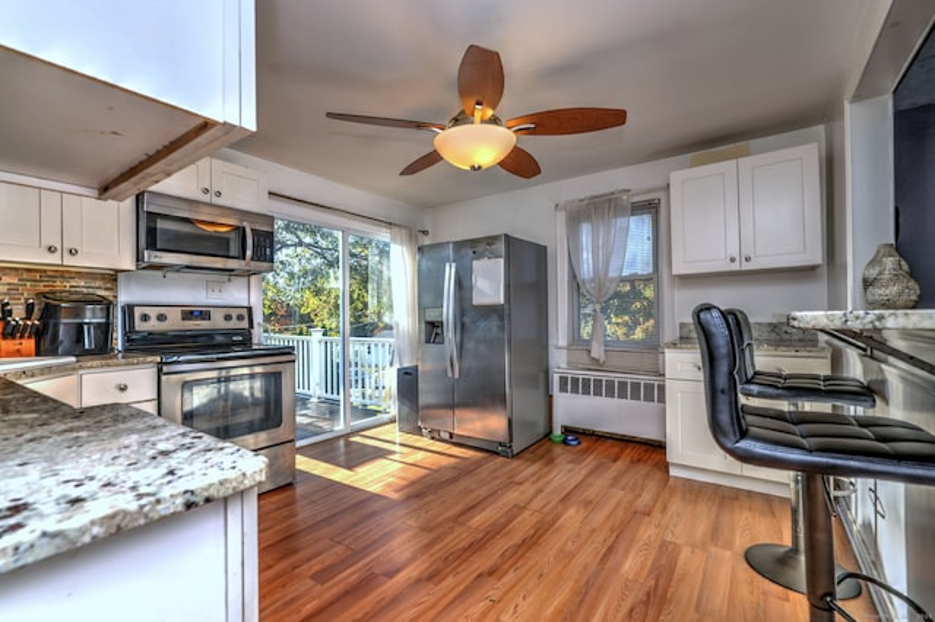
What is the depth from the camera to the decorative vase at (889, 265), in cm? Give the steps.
Edges: (862, 279), (908, 264)
Real span parallel to the image plane ≈ 20.0 cm
Span in pixels = √((908 - 862)² + (279 - 264)²) = 48 px
Focal length ≈ 430 px
Depth = focal length · real span / span in pixels = 430 · 20.0 / 48 = 179.2 cm
